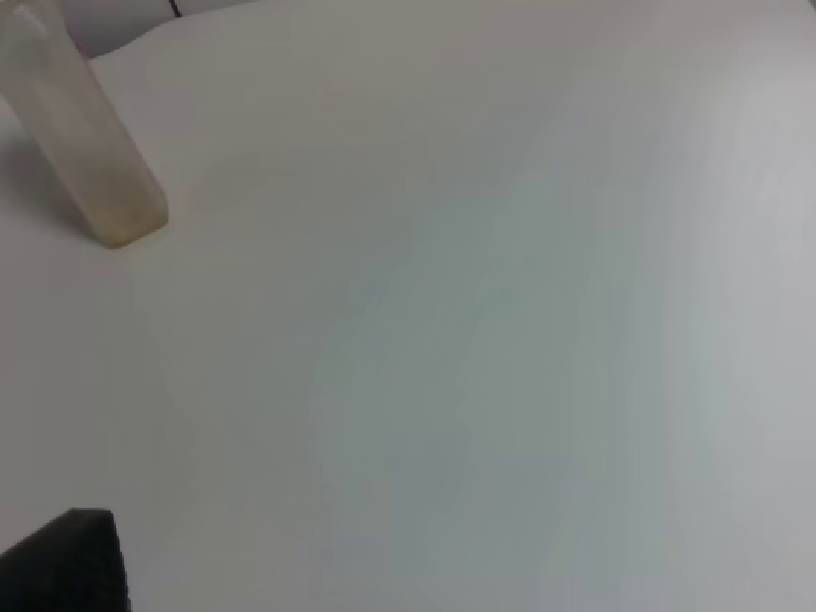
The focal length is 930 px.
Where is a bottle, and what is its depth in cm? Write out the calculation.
Pixel: (83, 142)
Edge pixels: (31, 137), (104, 96)
Span in pixels = sqrt((104 - 31)^2 + (137 - 96)^2) = 84 px
Actual span: about 4.2 cm
Distance from the camera = focal length * actual span / span in pixels = 930 * 4.2 / 84 = 46.5 cm
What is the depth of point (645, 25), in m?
0.616
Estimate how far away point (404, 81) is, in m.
0.603
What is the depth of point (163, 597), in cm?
39.0
